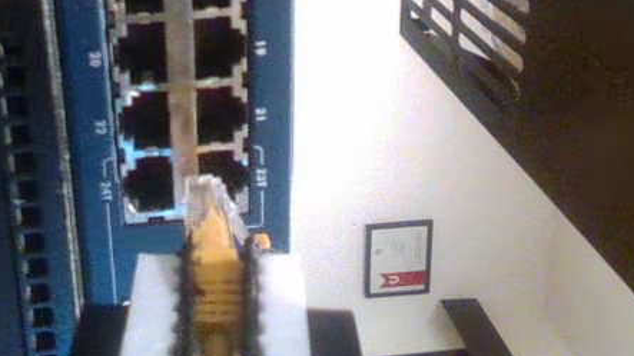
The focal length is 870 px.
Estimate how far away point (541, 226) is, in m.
3.728
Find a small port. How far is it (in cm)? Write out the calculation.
Position in the image: (221, 45)
Edge pixels: (219, 17), (219, 76)
Apparent size = 76 - 17 = 59 px
True size ≈ 1.2 cm
Depth = focal length × true size / apparent size = 870 × 1.2 / 59 = 17.7 cm
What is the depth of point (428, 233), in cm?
372.4
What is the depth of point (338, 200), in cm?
352.7
